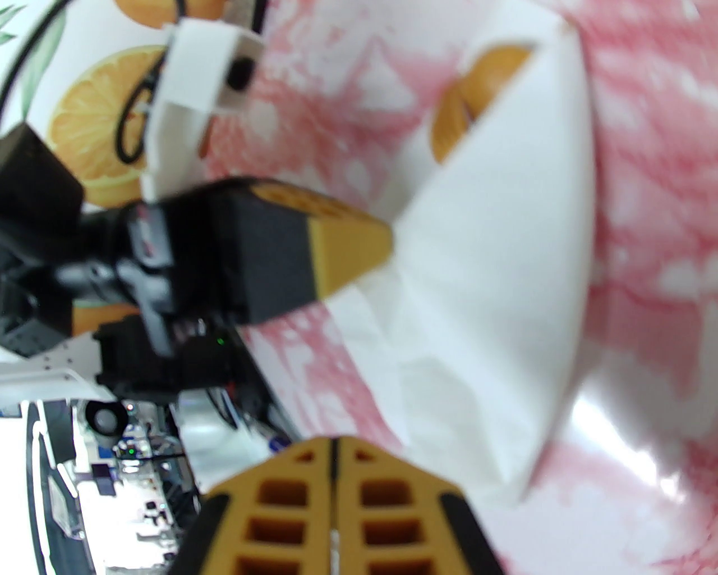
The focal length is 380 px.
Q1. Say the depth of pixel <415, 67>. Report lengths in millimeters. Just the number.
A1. 169

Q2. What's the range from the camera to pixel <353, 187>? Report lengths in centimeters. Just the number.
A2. 22

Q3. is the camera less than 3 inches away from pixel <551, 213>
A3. No.

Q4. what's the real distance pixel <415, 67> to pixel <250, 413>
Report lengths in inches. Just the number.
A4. 13

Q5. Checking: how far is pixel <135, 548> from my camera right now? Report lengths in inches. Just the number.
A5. 89

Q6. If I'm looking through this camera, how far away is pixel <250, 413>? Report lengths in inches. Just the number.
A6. 14

